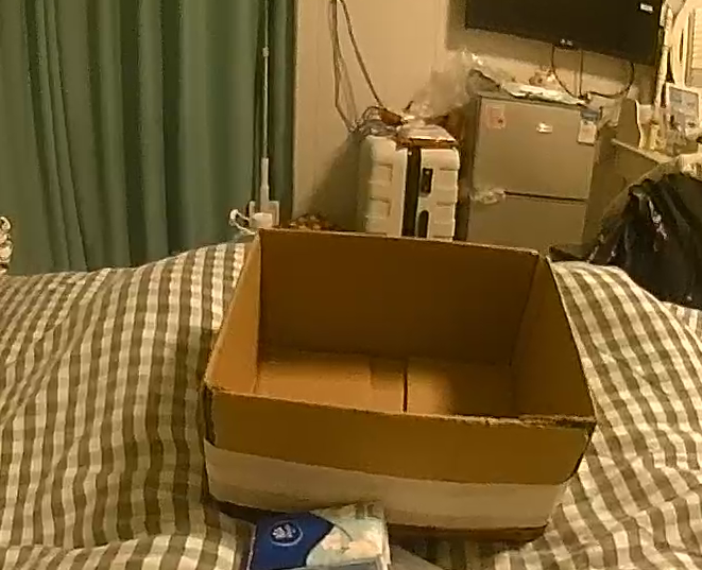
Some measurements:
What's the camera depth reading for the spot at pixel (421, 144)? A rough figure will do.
6 feet

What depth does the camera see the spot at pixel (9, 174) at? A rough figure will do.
6 feet

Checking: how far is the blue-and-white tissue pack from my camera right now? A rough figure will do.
1 foot

